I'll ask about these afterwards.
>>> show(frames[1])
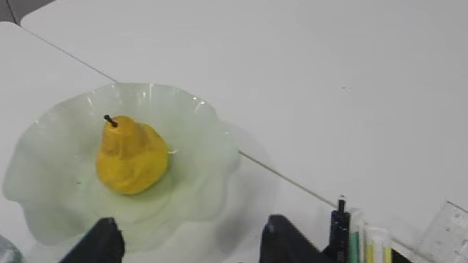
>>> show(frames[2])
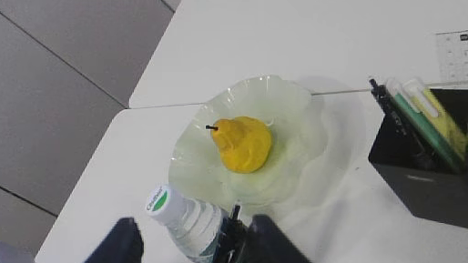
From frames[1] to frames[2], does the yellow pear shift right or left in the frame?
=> right
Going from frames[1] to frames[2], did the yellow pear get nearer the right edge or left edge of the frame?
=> right edge
